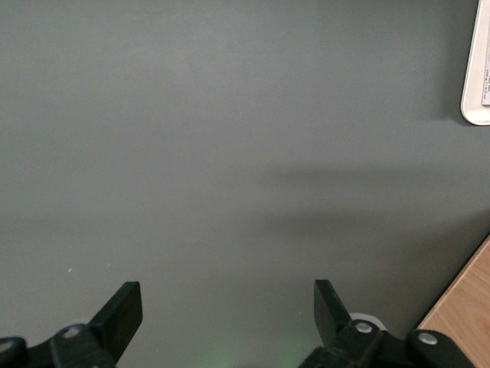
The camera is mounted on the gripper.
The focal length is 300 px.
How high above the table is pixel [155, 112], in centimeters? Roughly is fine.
0 centimeters
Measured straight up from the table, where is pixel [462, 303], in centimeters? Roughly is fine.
5 centimeters
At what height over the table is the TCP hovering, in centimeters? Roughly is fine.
36 centimeters
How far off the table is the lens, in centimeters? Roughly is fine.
50 centimeters
